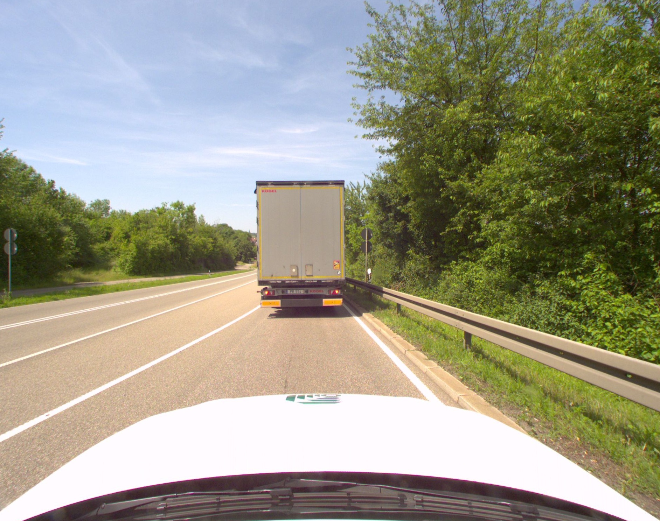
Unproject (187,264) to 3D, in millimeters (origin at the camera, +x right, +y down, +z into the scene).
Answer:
(-26941, 744, 62076)

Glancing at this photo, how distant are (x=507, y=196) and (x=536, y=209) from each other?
39.1 inches

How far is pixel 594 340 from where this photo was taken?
5.92 m

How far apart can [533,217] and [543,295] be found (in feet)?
5.54

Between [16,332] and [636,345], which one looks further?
[16,332]

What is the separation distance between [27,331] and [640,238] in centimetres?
1321

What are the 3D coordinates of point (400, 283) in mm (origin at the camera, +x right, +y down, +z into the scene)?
(3439, 1172, 17195)

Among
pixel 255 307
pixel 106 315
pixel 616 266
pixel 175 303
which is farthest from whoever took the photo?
pixel 175 303

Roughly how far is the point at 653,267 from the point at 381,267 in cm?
1577

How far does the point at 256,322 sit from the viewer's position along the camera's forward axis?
361 inches

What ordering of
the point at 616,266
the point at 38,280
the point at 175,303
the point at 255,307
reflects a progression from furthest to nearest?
the point at 38,280 → the point at 175,303 → the point at 255,307 → the point at 616,266

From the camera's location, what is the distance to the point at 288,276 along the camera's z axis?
983cm

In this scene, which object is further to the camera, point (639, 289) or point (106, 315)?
point (106, 315)

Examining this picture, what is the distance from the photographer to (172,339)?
6.85 metres

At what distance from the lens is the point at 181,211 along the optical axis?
6476cm

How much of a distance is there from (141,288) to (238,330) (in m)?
20.1

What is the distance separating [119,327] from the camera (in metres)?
8.26

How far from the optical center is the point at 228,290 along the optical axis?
2059cm

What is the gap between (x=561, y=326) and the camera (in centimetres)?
652

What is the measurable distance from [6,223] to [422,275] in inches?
1151

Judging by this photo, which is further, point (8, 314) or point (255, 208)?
point (8, 314)

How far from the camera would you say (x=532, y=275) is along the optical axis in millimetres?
7702

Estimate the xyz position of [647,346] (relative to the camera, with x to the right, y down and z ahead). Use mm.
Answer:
(4455, 1210, 5083)
